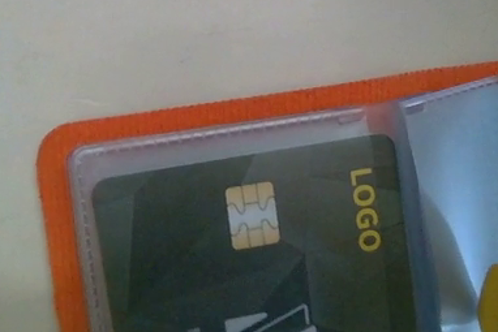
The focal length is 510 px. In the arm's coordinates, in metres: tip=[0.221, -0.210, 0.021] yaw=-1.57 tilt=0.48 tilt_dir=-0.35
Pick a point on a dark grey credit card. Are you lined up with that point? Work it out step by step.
Dark grey credit card: pixel (260, 275)
Where the gripper would land: (228, 291)
Error right in the image ≈ 0.006 m
Error up in the image ≈ 0.003 m
Image right, in the arm's axes = (cos(yaw), sin(yaw)) = (cos(-1.57), sin(-1.57)) = (0.001, -1.000)
Image up, in the arm's axes = (-sin(yaw), cos(yaw)) = (1.000, 0.001)
Move = error right * image right + error up * image up = 0.006 * (0.001, -1.000) + 0.003 * (1.000, 0.001) = (0.003, -0.006) m
Goal = tip + move = (0.221, -0.210) + (0.003, -0.006) = (0.224, -0.216) m
Distance to move = sqrt(0.003^2 + (-0.006)^2) = 0.007 m
Lined up (within 0.02 m)? 0.007 < 0.02, so yes
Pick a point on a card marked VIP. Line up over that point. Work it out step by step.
Card marked VIP: pixel (250, 203)
Where the gripper would land: (228, 291)
Error right in the image ≈ 0.004 m
Error up in the image ≈ 0.016 m
Image right, in the arm's axes = (cos(yaw), sin(yaw)) = (cos(-1.57), sin(-1.57)) = (0.001, -1.000)
Image up, in the arm's axes = (-sin(yaw), cos(yaw)) = (1.000, 0.001)
Move = error right * image right + error up * image up = 0.004 * (0.001, -1.000) + 0.016 * (1.000, 0.001) = (0.016, -0.004) m
Goal = tip + move = (0.221, -0.210) + (0.016, -0.004) = (0.237, -0.214) m
Distance to move = sqrt(0.016^2 + (-0.004)^2) = 0.016 m
Lined up before moving (within 0.02 m)? 0.016 < 0.02, so yes
